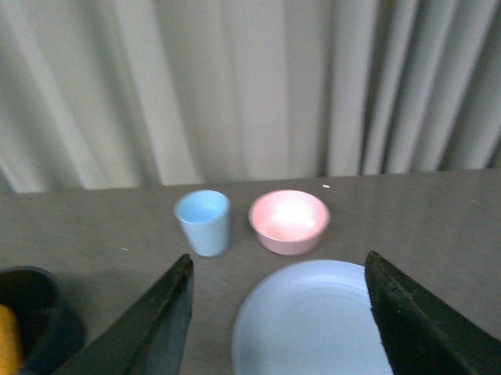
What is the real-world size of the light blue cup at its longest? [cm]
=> Probably 10.2 cm.
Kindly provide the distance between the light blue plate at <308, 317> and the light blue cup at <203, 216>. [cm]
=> I'd say 22.0 cm.
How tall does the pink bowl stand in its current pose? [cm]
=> I'd say 4.4 cm.
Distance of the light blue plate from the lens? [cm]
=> 39.0 cm, roughly.
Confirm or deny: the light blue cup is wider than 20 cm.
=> No
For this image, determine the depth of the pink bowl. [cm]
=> Depth: 54.1 cm.
